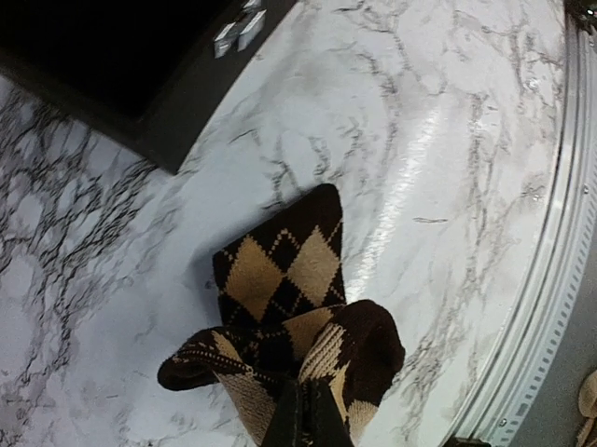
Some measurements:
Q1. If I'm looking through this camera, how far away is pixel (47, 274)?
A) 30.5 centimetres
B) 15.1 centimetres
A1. B)

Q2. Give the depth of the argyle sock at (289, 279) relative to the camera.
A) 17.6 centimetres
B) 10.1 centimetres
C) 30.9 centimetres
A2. A)

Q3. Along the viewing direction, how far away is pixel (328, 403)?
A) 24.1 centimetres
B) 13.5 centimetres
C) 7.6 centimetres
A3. C)

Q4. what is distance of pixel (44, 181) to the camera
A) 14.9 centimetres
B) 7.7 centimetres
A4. A)

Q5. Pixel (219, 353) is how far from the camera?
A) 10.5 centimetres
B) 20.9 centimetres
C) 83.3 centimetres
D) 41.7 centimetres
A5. A)

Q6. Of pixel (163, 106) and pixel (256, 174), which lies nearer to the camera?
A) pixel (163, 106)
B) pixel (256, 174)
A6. A)

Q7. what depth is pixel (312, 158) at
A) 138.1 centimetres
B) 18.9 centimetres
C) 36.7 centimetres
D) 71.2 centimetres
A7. B)

